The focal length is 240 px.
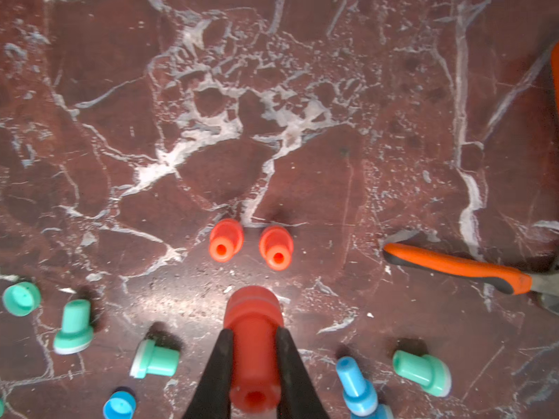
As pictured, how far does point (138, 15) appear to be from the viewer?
16.2 centimetres

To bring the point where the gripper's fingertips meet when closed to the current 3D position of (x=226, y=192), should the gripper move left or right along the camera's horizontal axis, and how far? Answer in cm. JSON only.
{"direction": "left", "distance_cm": 3.4}

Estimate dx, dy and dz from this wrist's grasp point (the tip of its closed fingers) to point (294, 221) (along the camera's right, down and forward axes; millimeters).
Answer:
(22, -40, 101)

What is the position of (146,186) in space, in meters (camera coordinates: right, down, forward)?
(-0.110, -0.018, 0.181)

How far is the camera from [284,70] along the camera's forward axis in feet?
0.584

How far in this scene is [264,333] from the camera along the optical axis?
87 mm

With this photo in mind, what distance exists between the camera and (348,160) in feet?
0.633

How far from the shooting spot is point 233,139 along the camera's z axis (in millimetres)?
182

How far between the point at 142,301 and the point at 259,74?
20.3 centimetres

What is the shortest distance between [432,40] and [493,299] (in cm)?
20.2

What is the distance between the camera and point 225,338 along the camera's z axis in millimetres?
84

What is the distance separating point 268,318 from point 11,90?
252 millimetres

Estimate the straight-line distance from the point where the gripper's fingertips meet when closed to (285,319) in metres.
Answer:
0.122

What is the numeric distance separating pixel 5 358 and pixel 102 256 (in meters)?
0.140

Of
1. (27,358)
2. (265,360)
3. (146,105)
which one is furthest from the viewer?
(27,358)

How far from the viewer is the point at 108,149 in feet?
0.570

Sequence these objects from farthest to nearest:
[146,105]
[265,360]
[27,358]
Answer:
[27,358] → [146,105] → [265,360]

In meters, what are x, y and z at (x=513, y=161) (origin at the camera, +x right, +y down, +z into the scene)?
(0.179, -0.035, 0.205)

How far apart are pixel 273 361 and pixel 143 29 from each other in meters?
0.217

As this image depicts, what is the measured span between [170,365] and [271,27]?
0.864 feet

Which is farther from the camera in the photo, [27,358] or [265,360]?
[27,358]

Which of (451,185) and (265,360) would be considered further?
(451,185)

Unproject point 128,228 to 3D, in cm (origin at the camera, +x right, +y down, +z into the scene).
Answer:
(-12.8, 1.5, 18.5)

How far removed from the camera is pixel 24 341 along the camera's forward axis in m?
0.192

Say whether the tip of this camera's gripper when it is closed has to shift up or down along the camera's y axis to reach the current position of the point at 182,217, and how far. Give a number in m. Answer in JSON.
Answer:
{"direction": "up", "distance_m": 0.043}

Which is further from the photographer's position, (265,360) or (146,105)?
(146,105)

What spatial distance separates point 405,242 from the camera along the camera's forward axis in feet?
0.681
